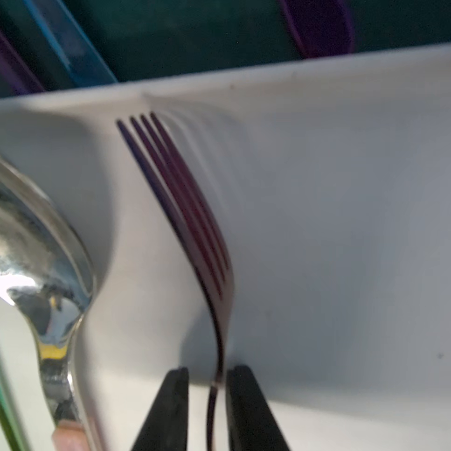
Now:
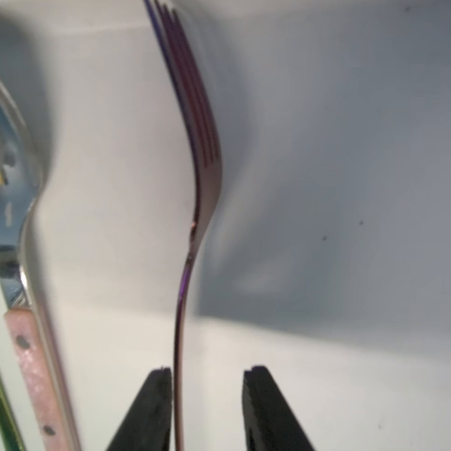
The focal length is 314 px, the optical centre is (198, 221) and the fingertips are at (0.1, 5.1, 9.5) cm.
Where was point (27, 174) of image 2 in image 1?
[80, 295]
